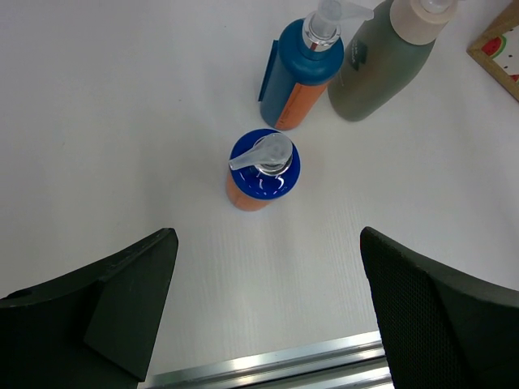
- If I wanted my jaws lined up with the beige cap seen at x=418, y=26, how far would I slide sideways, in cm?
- Laterally, the beige cap seen at x=418, y=26 lies away from the gripper tips by 12.0 cm to the right.
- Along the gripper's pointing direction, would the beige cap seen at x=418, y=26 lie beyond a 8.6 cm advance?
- Yes
